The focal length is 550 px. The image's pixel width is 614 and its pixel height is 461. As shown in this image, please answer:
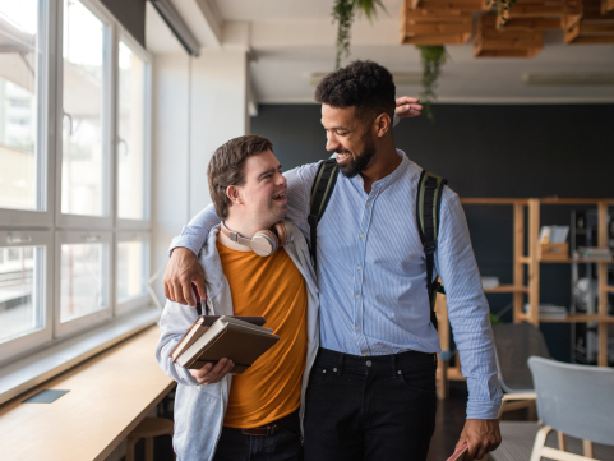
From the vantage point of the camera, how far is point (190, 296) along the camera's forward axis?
4.81 feet

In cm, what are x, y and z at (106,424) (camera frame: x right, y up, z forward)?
(-72, -70, 197)

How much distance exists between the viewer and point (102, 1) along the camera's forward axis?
9.84 ft

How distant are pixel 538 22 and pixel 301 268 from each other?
13.5ft

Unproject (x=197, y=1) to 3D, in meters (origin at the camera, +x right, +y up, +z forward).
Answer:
(-0.80, 1.67, 4.01)

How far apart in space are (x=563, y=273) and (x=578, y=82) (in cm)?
242

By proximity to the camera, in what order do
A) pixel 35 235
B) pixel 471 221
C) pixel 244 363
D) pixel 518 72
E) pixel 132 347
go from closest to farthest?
pixel 244 363, pixel 35 235, pixel 132 347, pixel 518 72, pixel 471 221

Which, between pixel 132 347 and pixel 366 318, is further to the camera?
pixel 132 347

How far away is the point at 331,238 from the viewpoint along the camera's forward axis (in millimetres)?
1702

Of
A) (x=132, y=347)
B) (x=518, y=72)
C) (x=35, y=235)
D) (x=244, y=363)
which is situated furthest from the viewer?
(x=518, y=72)

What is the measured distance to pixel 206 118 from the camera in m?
5.12

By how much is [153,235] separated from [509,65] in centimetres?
398

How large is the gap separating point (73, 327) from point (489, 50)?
4.15 metres

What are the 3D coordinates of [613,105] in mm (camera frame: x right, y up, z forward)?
(4024, 1646, 7477)

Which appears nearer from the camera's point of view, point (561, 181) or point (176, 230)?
point (176, 230)

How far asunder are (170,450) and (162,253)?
1904mm

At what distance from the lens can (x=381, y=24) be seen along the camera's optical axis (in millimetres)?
4927

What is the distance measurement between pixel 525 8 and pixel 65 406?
4179mm

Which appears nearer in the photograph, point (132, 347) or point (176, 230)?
point (132, 347)

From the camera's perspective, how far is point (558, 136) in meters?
7.43

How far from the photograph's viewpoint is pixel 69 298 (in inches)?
132

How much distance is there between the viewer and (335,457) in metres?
1.56

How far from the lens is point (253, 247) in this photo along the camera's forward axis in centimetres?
154
